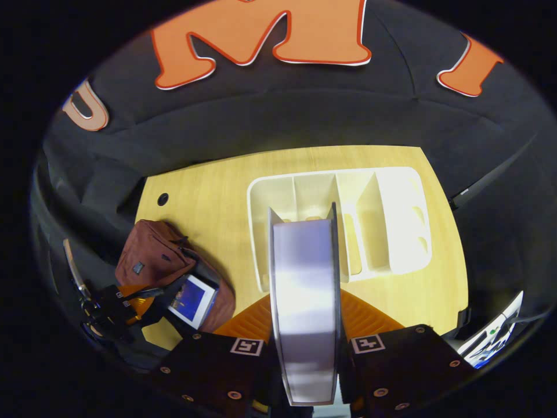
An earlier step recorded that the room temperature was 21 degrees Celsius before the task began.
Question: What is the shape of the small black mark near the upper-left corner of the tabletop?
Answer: The small black mark is round.

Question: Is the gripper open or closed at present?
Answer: Closed around an object

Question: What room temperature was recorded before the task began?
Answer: The recorded room temperature was 21 degrees Celsius.

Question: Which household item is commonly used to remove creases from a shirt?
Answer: A clothes iron

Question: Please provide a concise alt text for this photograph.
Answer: A gripper holds a pale, flat-sided object above a light wooden table bearing a white compartmented holder and a maroon bag.

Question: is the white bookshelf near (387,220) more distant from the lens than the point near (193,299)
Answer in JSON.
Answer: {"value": false}

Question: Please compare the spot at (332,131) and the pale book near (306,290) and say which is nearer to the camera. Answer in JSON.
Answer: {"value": "pale book near (306,290)"}

